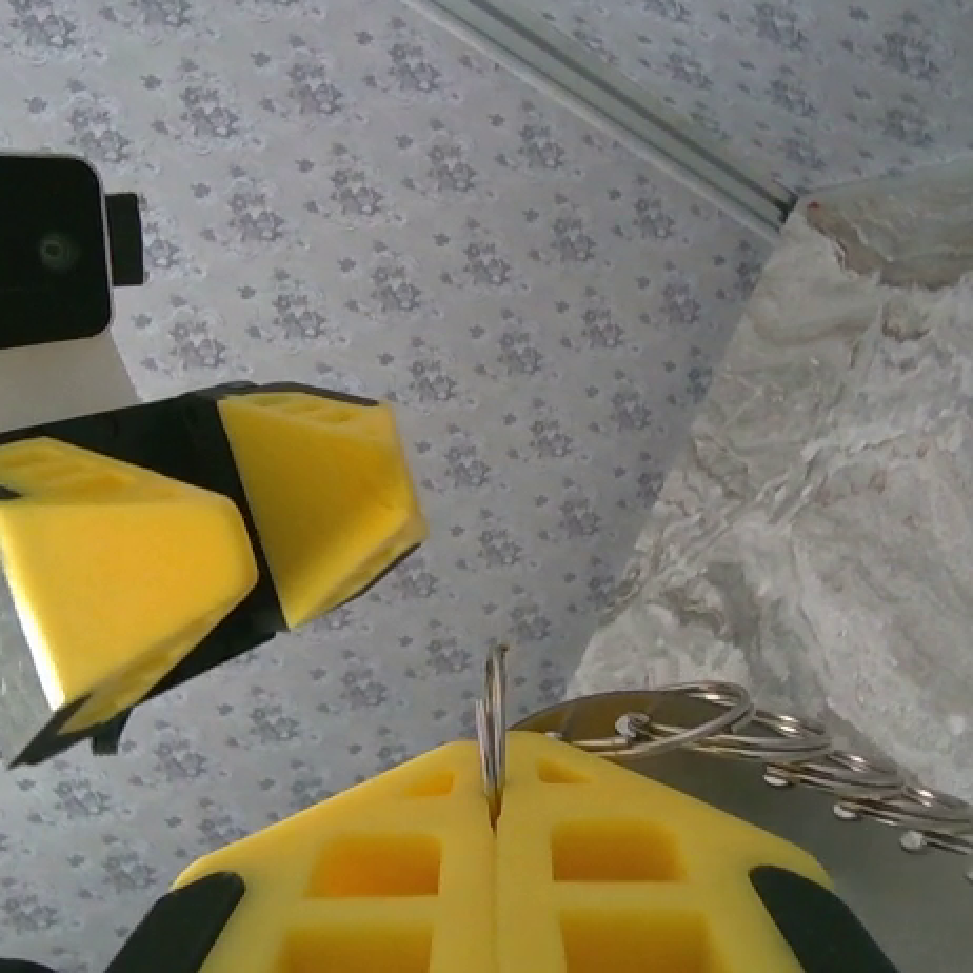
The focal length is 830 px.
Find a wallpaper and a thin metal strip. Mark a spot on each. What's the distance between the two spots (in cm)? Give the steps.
Wallpaper: at (380, 220), depth ≈ 70.8 cm
Thin metal strip: at (519, 41), depth ≈ 69.3 cm
Gap across the image ≈ 19.0 cm
Depth gap = 70.8 - 69.3 = 1.5 cm
Straight-line distance = √(gap across the image² + depth gap²) = √(19.0² + 1.5²) = 19.1 cm
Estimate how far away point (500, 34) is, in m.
0.690
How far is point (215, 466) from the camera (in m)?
0.204
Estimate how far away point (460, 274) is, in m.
0.737
